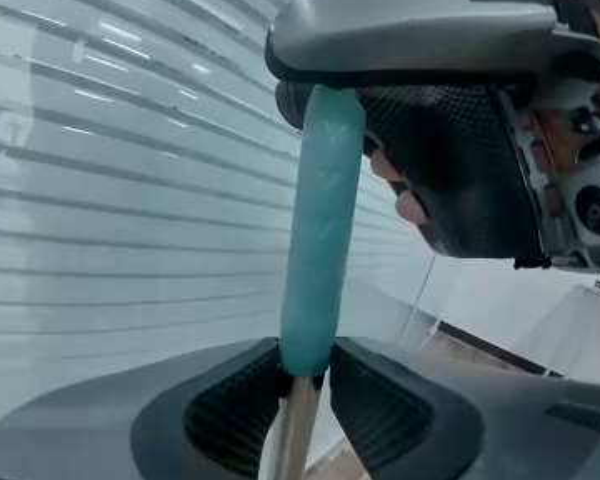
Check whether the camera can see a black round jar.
Nope.
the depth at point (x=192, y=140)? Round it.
Around 6 inches.
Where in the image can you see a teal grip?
(x=327, y=150)
